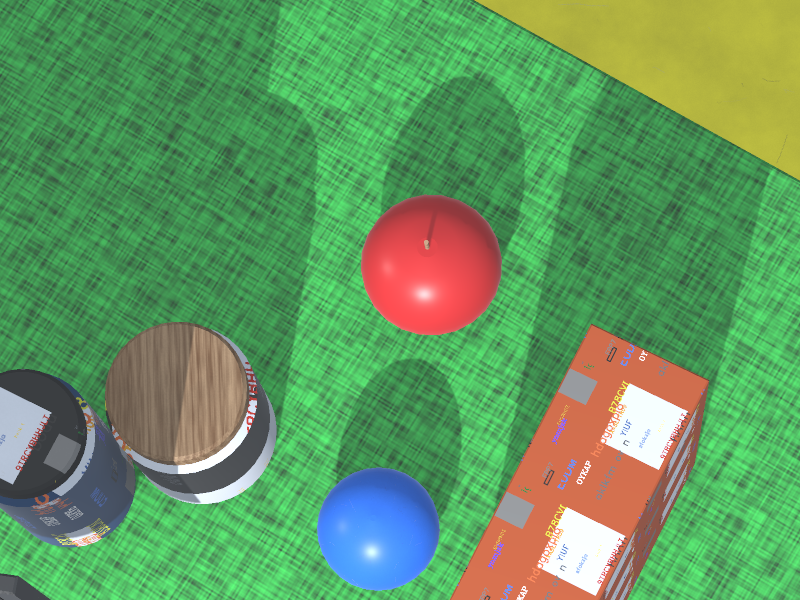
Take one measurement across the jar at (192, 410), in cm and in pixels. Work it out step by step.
Physical size ≈ 8.0 cm
Edges: (130, 457), (251, 367)
Size in pixels = √((251 - 130)² + (457 - 367)²) = 151 px
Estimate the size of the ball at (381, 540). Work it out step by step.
Physical size ≈ 6.5 cm
Edges: (359, 471), (397, 586)
Size in pixels = √((397 - 359)² + (586 - 471)²) = 121 px
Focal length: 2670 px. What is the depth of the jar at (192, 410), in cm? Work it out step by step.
Distance from the camera = focal length · physical size / size in pixels = 2670 · 8.0 / 151 = 141.5 cm
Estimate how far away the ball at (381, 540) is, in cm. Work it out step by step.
Distance from the camera = focal length · physical size / size in pixels = 2670 · 6.5 / 121 = 143.4 cm
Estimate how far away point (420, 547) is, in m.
1.432
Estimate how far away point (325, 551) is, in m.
1.442
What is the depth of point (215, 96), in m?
1.561
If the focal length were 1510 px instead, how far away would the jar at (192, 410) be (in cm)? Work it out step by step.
Distance from the camera = focal length · physical size / size in pixels = 1510 · 8.0 / 151 = 80.0 cm
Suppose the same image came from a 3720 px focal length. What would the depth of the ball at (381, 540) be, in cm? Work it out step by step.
Distance from the camera = focal length · physical size / size in pixels = 3720 · 6.5 / 121 = 199.8 cm
